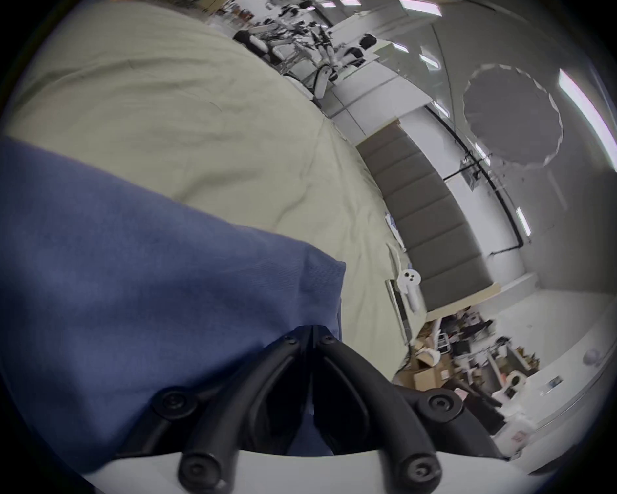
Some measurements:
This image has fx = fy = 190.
[INFO] more distant of the point at 346,89 / the point at 399,183: The point at 346,89.
[INFO] the point at 231,269–the point at 205,195 distance: 6.0 cm.
[INFO] sensor-to-point at 205,195 distance: 12.0 cm.
[INFO] the point at 150,240 distance from viewpoint: 7.3 cm.
[INFO] camera depth of the point at 231,269: 10.7 cm.
[INFO] distance from the point at 346,89 to the point at 399,183: 337.8 cm.
[INFO] farther item, the point at 290,91 vs the point at 197,351: The point at 290,91.
[INFO] point-to-point distance the point at 150,240–the point at 290,91: 72.7 cm.
